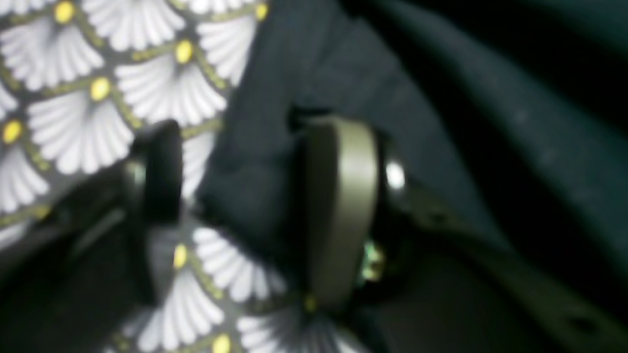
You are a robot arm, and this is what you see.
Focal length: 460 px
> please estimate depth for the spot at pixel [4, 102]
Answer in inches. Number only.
4.8
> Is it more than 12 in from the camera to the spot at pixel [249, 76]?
No
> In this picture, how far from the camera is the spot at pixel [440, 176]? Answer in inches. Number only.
5.5
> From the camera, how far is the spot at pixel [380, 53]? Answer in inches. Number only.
5.7
